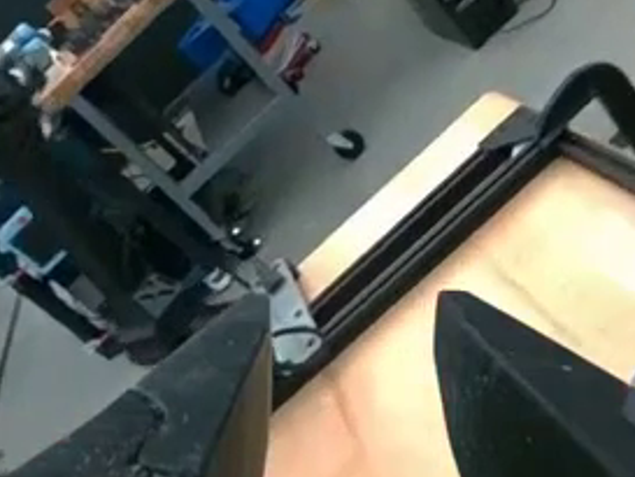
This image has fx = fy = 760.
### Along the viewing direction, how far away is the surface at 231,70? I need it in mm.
roughly 3464mm

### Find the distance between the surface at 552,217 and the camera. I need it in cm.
roughly 64.8cm

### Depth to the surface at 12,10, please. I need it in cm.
roughly 417.1cm

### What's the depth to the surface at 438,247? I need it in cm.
roughly 70.9cm

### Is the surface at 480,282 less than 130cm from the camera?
yes

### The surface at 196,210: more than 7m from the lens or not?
no

